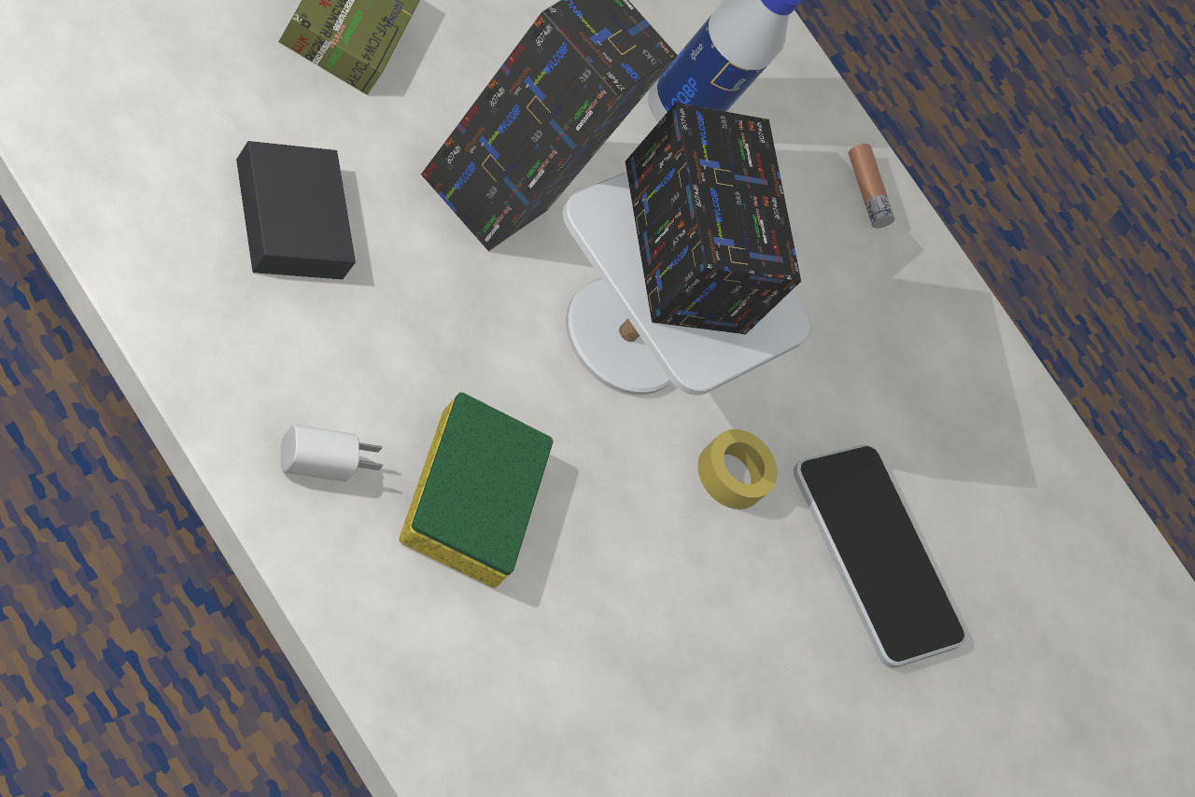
Comparing pixel (x=66, y=358) and pixel (x=709, y=370), the more distant object is pixel (x=66, y=358).
Measured point to point, the box seen at (x=546, y=114) and the sponge seen at (x=476, y=490) are 25 centimetres apart.
The range from the camera to the phone seen at (x=878, y=555) is 167 centimetres.
The sponge seen at (x=476, y=490) has a depth from the camera of 152 centimetres.
Measured from the camera, the box seen at (x=546, y=114) is 155 centimetres away.
